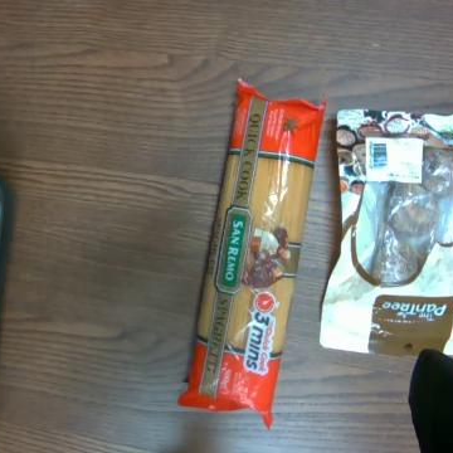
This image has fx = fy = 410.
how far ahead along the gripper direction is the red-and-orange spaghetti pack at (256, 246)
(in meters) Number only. 0.252
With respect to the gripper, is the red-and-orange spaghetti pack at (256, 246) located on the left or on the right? right
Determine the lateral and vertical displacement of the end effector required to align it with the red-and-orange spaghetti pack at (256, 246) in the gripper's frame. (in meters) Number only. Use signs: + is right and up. 0.059, -0.104
